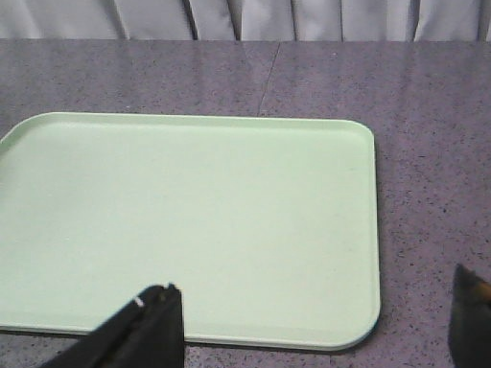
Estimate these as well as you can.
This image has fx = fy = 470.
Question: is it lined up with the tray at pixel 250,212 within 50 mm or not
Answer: Nope.

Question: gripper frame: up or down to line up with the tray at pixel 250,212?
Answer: It's down.

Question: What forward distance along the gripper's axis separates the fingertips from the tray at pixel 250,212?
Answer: 273 mm in the pointing direction.

